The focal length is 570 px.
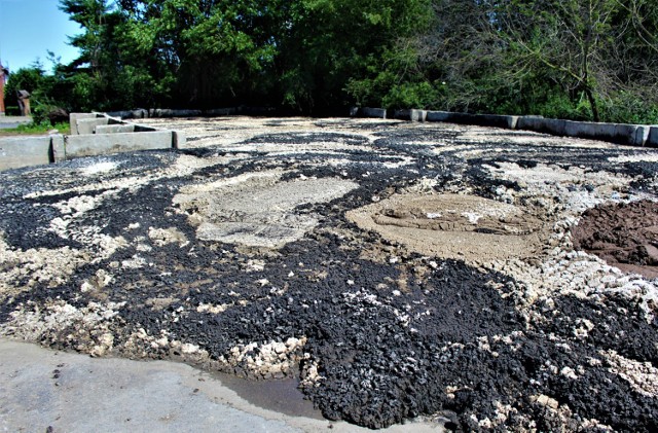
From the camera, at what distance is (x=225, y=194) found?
5.68 metres

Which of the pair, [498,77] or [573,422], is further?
[498,77]

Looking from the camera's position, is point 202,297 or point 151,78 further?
point 151,78

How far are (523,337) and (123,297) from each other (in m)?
2.27

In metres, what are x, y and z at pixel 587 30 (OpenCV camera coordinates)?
(5.27, -3.79, 11.59)

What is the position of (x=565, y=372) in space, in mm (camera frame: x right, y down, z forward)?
(1057, 697, 2537)

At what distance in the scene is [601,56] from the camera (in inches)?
489

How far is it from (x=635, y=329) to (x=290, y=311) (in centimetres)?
179

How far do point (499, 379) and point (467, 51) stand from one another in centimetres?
1305

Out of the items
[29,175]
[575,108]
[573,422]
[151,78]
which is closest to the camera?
[573,422]

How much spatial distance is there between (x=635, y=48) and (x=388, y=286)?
40.3 feet

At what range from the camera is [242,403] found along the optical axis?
247 centimetres

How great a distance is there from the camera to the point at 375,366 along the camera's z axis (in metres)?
2.63

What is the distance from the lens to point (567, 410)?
232cm

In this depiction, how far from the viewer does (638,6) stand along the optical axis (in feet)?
38.8

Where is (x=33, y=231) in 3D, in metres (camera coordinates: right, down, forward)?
(-2.29, 0.12, 4.41)

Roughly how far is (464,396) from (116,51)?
65.4 feet

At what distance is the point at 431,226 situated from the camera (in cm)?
452

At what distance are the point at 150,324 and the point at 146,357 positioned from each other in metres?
0.29

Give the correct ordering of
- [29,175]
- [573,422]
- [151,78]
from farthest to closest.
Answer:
1. [151,78]
2. [29,175]
3. [573,422]

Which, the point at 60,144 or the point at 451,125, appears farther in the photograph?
the point at 451,125

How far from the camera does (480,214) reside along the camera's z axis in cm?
475

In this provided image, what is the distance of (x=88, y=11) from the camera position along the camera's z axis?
20.1 meters
